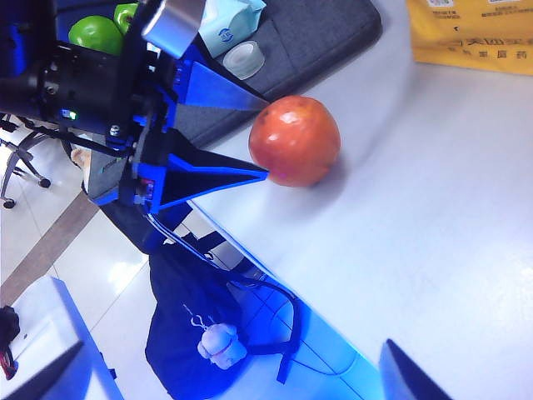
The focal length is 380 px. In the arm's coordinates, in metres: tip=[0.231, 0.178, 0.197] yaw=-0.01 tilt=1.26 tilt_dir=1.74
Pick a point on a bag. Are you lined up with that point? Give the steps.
Bag: pixel (470, 33)
Spot straight below the gripper: below the picture
Error right in the picture ≈ 0.107 m
Error up in the picture ≈ 0.237 m
Picture right, in the arm's axes = (cos(yaw), sin(yaw)) = (cos(-0.01), sin(-0.01)) = (1.000, -0.010)
Picture up, in the arm's axes = (-sin(yaw), cos(yaw)) = (0.010, 1.000)
Move = error right * picture right + error up * picture up = 0.107 * (1.000, -0.010) + 0.237 * (0.010, 1.000) = (0.109, 0.236) m
Target = tip + move = (0.231, 0.178) + (0.109, 0.236) = (0.340, 0.414) m
Length of the move = sqrt(0.109^2 + 0.236^2) = 0.260 m
Lined up (within 0.02 m)? 0.260 >= 0.02, so no
